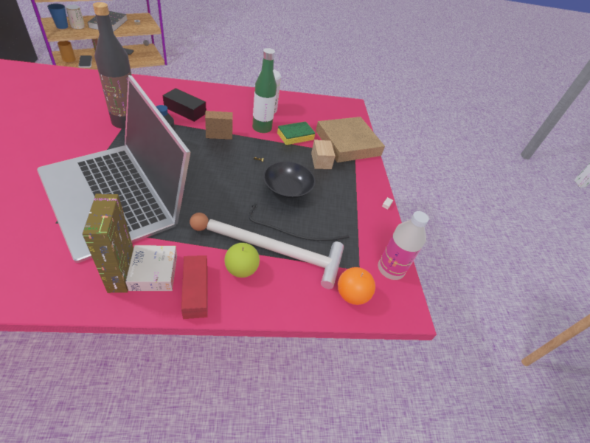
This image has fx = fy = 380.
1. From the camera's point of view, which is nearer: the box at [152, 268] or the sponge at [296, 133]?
The box.
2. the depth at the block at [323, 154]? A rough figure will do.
1006 mm.
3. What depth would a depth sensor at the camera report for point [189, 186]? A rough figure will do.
923 mm.
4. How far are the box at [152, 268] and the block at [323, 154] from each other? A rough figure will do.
527 mm.
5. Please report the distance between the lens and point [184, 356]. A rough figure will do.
1243 mm.
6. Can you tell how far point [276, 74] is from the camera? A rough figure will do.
1110 mm.
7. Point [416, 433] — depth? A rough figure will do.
1188 mm.
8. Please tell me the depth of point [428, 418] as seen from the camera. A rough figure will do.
1224 mm.
